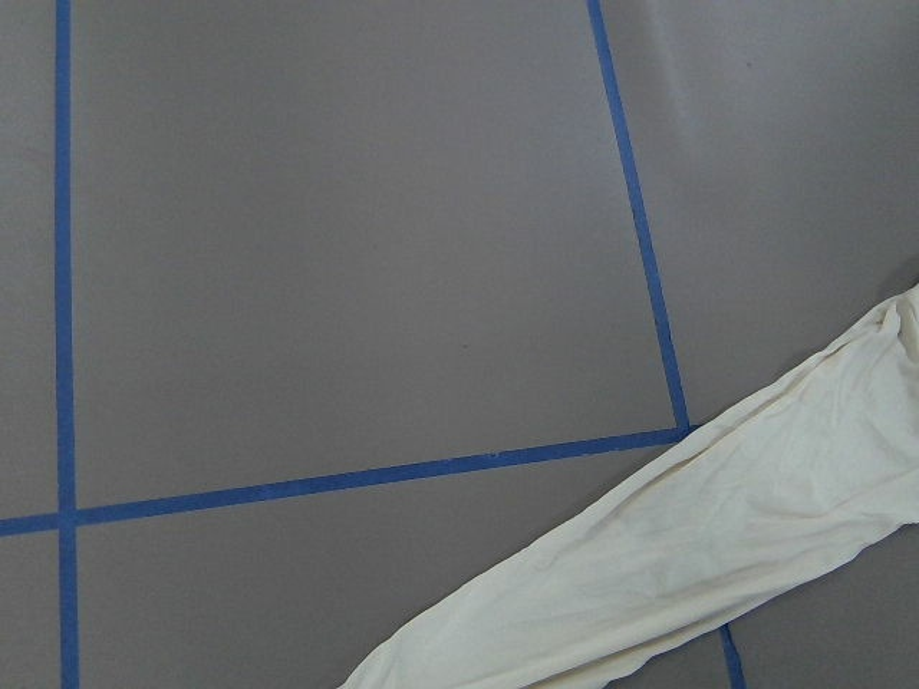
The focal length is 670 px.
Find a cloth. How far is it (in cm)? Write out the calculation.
Location: (801, 474)
Edge pixels: (625, 481), (722, 623)
Size in the image = √((722 − 625)² + (623 − 481)²) = 172 px
Actual size ≈ 11.0 cm
Distance from the camera = focal length × actual size ÷ size in the image = 670 × 11.0 ÷ 172 = 42.8 cm
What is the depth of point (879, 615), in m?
0.448
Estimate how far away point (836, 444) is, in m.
0.468
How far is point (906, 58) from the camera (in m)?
0.557
